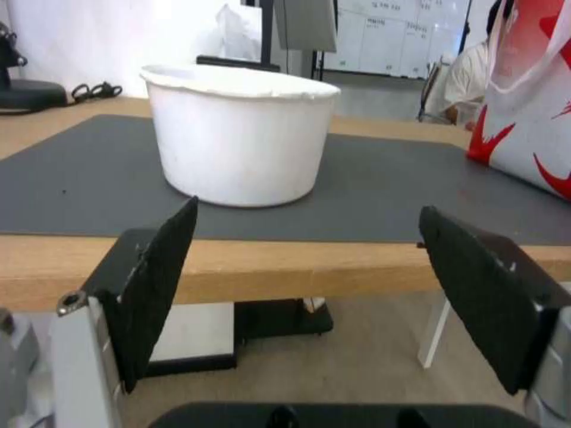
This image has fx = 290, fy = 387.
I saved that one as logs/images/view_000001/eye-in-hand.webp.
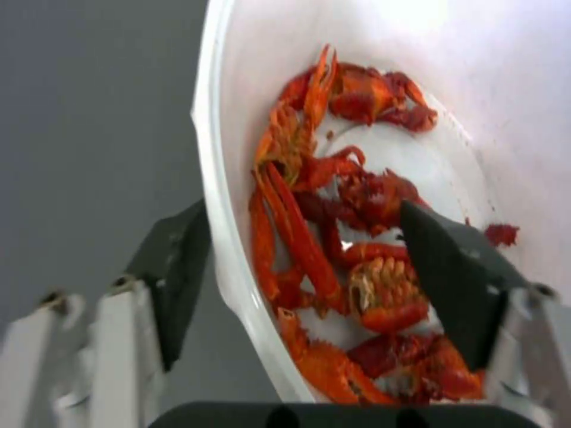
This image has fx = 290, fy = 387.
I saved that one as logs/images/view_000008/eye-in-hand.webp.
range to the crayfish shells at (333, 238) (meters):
0.165
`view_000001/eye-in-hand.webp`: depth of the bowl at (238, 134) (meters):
0.266
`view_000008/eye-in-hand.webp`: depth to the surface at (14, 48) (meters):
0.189
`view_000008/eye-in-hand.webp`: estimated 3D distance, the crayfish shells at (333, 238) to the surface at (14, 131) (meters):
0.199
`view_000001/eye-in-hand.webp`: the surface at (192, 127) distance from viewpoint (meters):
0.266
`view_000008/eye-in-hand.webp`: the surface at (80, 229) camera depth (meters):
0.166
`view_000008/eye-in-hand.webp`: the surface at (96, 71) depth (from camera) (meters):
0.195
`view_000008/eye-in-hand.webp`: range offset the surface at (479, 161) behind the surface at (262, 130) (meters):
0.027
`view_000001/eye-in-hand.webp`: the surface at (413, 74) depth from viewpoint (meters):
3.048
